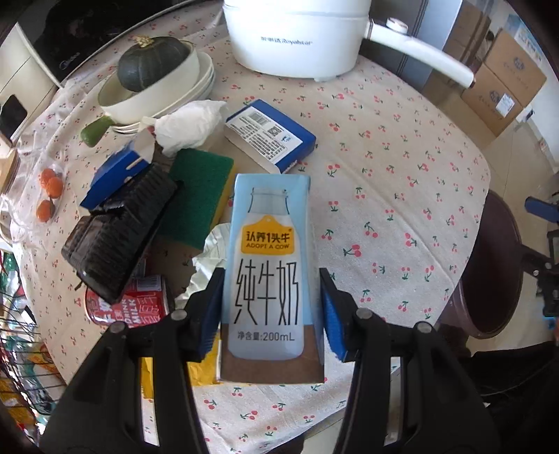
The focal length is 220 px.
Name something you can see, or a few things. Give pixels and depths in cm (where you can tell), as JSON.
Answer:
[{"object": "black plastic tray", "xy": [119, 227], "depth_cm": 11.7}, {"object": "bin", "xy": [496, 265]}, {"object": "blue box", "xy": [269, 134], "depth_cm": 20.6}, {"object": "dark green squash", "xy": [150, 63], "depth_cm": 17.5}, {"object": "red milk can", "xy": [140, 307], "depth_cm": 13.5}, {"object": "green-yellow sponge", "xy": [199, 196], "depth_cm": 18.1}]

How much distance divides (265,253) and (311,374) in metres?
0.06

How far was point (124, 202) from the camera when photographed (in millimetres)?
123

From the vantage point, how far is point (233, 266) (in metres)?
0.10

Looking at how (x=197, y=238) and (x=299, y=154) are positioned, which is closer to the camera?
(x=197, y=238)

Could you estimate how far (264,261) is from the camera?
4.05 inches

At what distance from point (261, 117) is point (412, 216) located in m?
0.19

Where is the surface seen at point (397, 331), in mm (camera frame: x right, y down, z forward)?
(51, 45, 67)

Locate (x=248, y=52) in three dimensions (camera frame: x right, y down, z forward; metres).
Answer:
(-0.031, -0.240, 0.239)

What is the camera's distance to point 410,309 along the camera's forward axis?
162 mm

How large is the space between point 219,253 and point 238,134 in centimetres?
12.5

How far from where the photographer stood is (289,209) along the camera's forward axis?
4.58 inches

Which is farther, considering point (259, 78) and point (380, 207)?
point (259, 78)

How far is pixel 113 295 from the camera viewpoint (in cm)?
10.8

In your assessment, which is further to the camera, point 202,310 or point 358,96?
point 358,96

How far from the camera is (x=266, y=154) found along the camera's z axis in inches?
7.82

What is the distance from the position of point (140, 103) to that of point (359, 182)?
260 mm

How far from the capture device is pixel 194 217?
0.586ft
